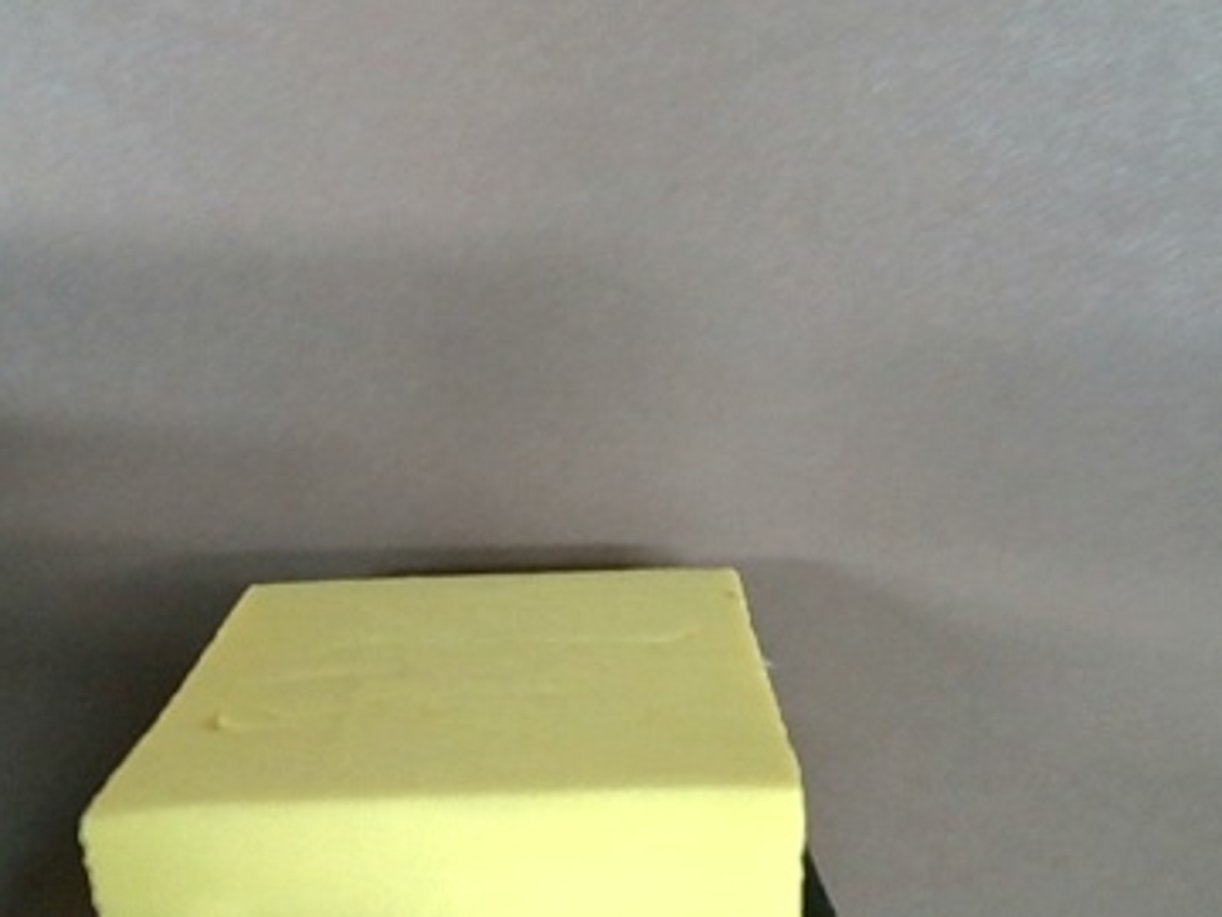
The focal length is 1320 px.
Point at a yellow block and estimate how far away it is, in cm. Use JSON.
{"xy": [442, 860], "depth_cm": 10.7}
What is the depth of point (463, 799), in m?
0.107
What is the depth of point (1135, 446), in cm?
18.1
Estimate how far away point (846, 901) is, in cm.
19.2
